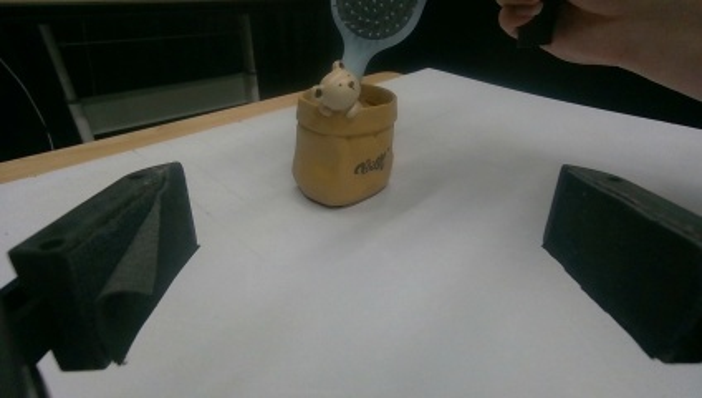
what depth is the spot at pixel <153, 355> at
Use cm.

17.3 cm

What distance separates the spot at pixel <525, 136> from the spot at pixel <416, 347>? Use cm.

32.8 cm

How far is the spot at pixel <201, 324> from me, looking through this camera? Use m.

0.189 m

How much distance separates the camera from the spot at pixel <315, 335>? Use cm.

18.6 cm

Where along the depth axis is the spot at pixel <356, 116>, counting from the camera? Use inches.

9.8 in

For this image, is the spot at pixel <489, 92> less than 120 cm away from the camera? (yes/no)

Yes

